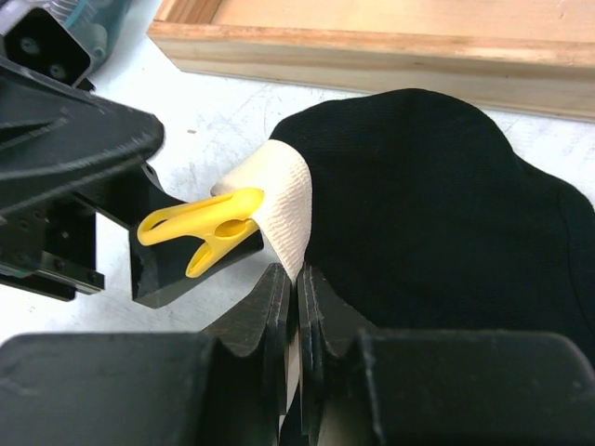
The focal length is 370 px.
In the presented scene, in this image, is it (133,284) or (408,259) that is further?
(408,259)

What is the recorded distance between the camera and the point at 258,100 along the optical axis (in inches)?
13.11

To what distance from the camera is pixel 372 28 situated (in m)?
0.309

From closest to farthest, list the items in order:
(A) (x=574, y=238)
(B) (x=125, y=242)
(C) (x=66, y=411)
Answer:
(C) (x=66, y=411) → (A) (x=574, y=238) → (B) (x=125, y=242)

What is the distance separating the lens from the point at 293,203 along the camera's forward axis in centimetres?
13.7

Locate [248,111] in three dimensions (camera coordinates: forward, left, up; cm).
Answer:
(33.2, 4.3, 10.0)

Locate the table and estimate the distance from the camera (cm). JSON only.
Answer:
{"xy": [214, 111], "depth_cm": 34.7}

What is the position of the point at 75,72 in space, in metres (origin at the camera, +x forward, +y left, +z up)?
(0.218, 0.132, 0.090)

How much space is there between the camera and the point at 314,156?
167mm

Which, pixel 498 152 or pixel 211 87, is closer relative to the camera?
pixel 498 152

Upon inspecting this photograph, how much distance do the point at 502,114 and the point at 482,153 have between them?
0.054m

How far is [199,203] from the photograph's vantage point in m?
0.138

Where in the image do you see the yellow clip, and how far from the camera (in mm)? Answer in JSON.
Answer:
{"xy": [200, 228], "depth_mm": 137}

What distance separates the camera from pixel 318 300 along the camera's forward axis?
100mm

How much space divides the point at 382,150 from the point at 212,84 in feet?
0.744

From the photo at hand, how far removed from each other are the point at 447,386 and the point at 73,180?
11.2 cm

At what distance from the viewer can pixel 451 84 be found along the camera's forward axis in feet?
0.811

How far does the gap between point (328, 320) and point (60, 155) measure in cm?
8.9

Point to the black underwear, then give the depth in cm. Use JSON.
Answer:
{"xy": [428, 204], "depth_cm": 22.1}

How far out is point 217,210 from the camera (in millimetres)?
132
